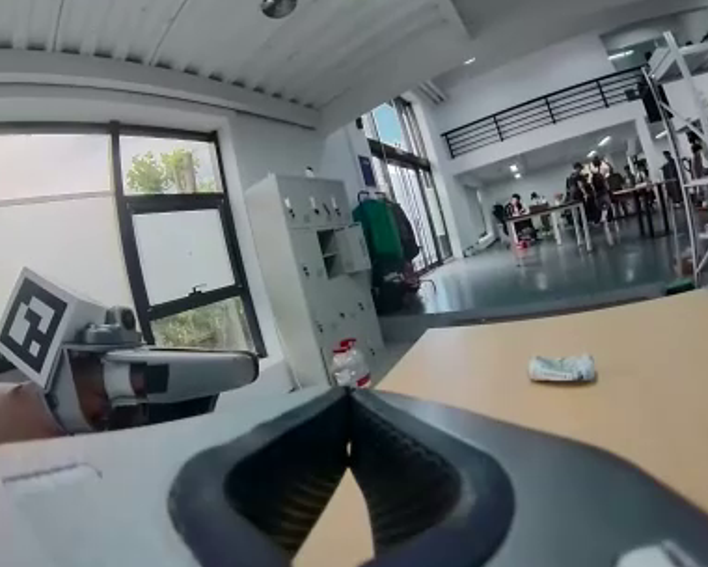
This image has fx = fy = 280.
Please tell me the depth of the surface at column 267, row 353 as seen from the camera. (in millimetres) 2544mm
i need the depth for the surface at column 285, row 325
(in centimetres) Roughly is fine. 225cm
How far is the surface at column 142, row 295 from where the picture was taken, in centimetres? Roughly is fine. 172cm
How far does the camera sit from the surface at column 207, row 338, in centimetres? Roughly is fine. 221cm
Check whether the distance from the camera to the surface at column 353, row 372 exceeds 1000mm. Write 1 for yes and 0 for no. 1
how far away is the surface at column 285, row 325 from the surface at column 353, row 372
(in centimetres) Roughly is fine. 65cm
